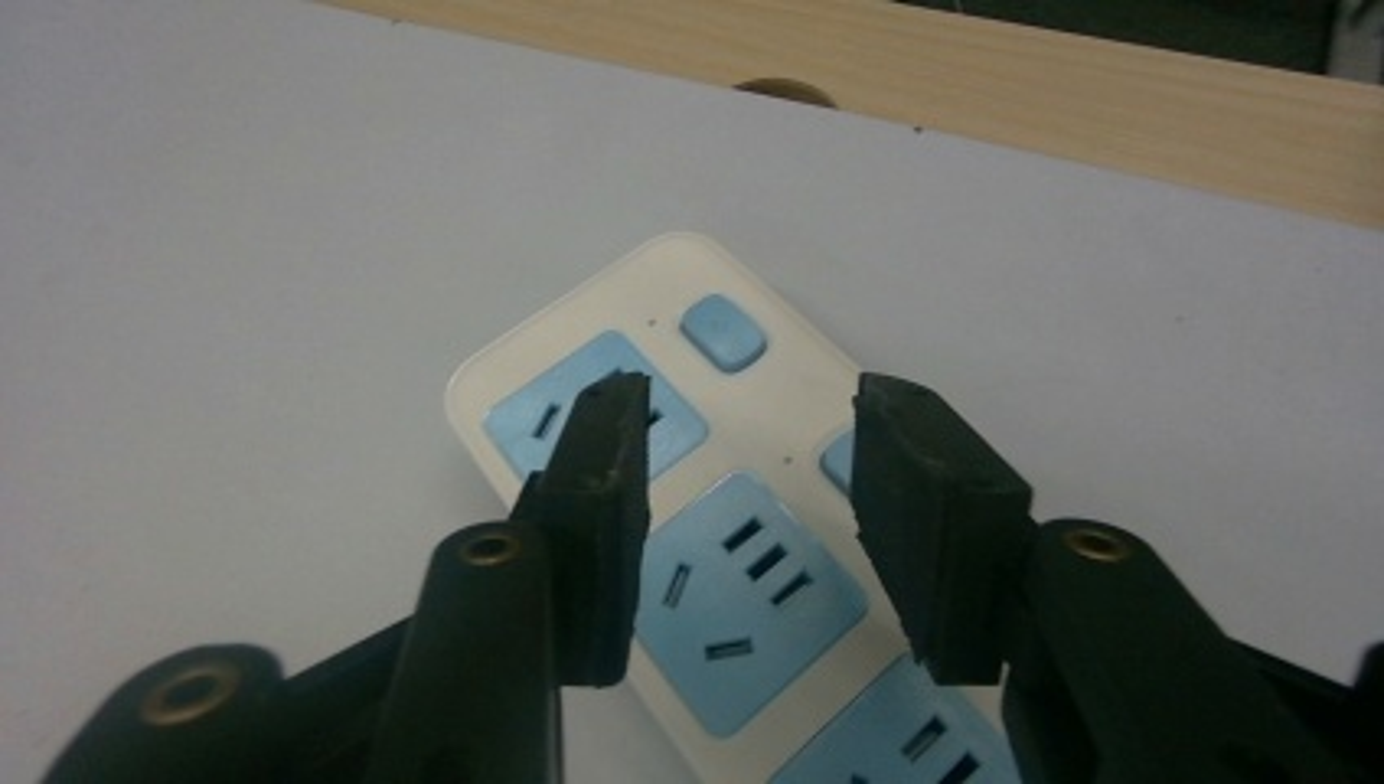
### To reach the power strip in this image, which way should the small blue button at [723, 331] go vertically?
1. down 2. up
1

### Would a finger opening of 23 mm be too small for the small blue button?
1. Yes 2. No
2

